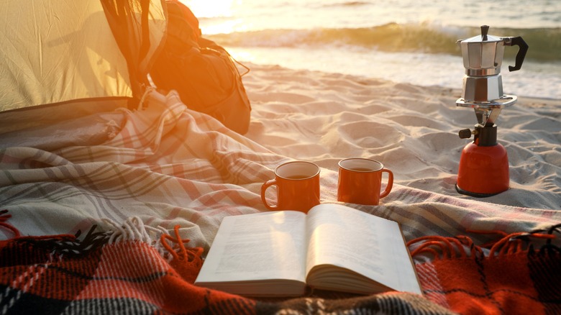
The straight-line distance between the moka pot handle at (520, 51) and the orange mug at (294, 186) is 511 millimeters.
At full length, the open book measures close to 298 millimeters.
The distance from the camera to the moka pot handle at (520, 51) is 1168 millimeters.
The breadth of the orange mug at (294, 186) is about 110 millimeters.
